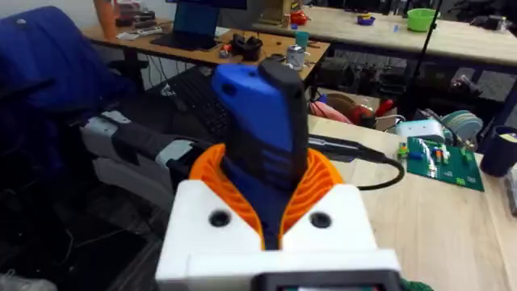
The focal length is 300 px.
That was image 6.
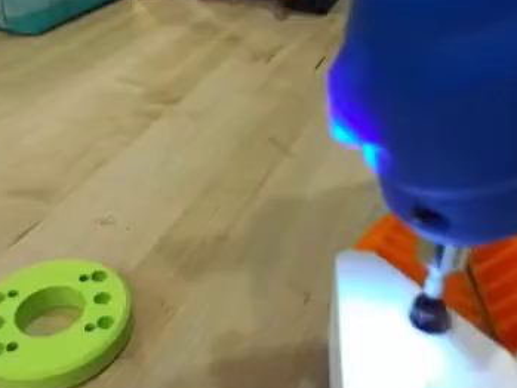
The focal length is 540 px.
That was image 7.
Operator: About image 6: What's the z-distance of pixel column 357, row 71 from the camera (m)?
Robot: Depth: 3.13 metres.
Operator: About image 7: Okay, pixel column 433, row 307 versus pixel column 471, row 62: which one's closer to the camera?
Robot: Pixel column 471, row 62, by the look of it.
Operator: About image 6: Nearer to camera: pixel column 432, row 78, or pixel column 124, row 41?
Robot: Pixel column 124, row 41, it seems.
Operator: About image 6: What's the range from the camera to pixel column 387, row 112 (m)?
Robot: That's 1.13 metres.
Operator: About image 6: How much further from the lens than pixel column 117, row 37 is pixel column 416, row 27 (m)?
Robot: That's about 0.48 metres.
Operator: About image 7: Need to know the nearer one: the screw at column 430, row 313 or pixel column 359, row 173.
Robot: The screw at column 430, row 313.
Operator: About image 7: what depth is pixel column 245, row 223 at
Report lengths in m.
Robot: Pixel column 245, row 223 sits about 0.44 metres away.
